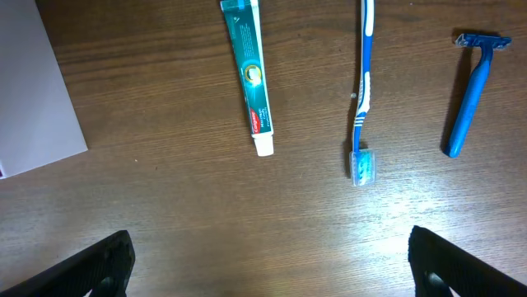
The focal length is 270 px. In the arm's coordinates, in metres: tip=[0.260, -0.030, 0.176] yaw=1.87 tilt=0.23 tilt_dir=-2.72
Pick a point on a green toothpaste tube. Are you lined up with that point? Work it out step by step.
Green toothpaste tube: pixel (248, 54)
Spot straight below the gripper: (266, 148)
Error right in the picture ≈ -0.018 m
Error up in the picture ≈ 0.086 m
Picture right, in the arm's axes = (cos(yaw), sin(yaw)) = (cos(1.87), sin(1.87)) = (-0.295, 0.956)
Picture up, in the arm's axes = (-sin(yaw), cos(yaw)) = (-0.956, -0.295)
Move = error right * picture right + error up * picture up = -0.018 * (-0.295, 0.956) + 0.086 * (-0.956, -0.295) = (-0.077, -0.043) m
Goal = tip + move = (0.260, -0.030) + (-0.077, -0.043) = (0.183, -0.073) m
Distance to move = sqrt((-0.077)^2 + (-0.043)^2) = 0.088 m
Lined up (within 0.02 m)? 0.088 >= 0.02, so no
